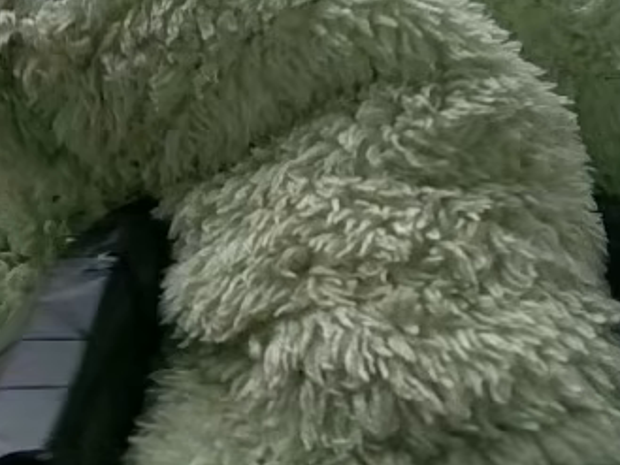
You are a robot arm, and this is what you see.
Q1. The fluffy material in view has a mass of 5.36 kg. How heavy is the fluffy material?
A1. The fluffy material has a mass of 5.36 kg.

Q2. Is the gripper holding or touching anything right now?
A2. It can't be told for sure, as the dark parts at the edges are right beside the fluffy material but no clear grip is visible.

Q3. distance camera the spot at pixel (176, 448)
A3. Approx. 0.071 m.

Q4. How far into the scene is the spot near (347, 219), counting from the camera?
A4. Approx. 0.070 m.

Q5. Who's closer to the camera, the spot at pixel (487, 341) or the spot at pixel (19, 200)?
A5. The spot at pixel (487, 341).

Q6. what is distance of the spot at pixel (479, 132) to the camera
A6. Approx. 0.072 m.

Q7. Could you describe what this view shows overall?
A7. A shaggy, pale greenish material fills most of the view, with a thick fold or bulge in the middle and more of it behind. A dark object with a grey segmented strip is at the lower left, and a bit of something dark shows at the right edge.

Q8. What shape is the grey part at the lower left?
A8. It is a long, slanted strip split into roughly four-sided segments by thin dark lines.

